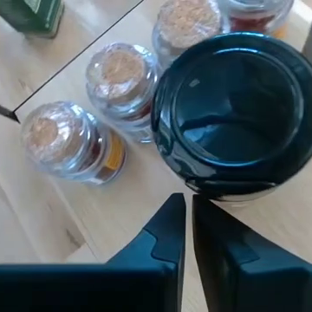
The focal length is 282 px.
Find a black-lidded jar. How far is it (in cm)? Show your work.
Location: (239, 108)
Endpoints: (177, 175), (300, 53)
Span in pixels = sqrt((300 - 177)**2 + (175 - 53)**2) = 173 px
True span ~ 4.4 cm
Distance = focal length * true span / span in pixels = 282 * 4.4 / 173 = 7.2 cm
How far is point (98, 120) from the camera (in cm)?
15.3
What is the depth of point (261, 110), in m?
0.07
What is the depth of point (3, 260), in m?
0.25
